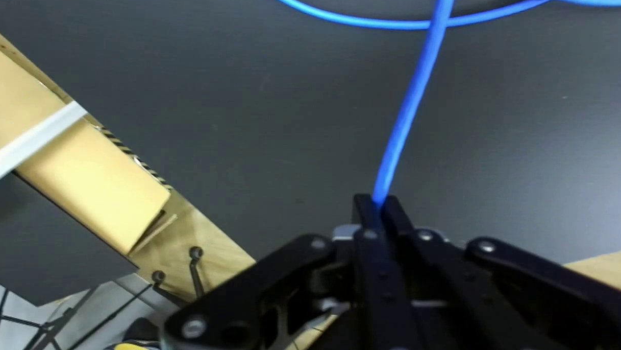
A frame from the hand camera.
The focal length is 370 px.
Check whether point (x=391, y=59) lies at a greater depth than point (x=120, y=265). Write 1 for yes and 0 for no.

0

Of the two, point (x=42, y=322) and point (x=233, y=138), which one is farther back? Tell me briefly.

The farther one is point (x=42, y=322).

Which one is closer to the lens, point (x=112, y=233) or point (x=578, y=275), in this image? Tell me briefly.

Closer: point (x=578, y=275)

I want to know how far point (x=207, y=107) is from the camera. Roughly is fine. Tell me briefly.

Point (x=207, y=107) sits about 14 in away.

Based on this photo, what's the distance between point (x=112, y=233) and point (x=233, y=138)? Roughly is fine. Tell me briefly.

I'd say 35 in.

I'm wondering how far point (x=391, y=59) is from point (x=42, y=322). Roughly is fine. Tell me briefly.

approx 85 in

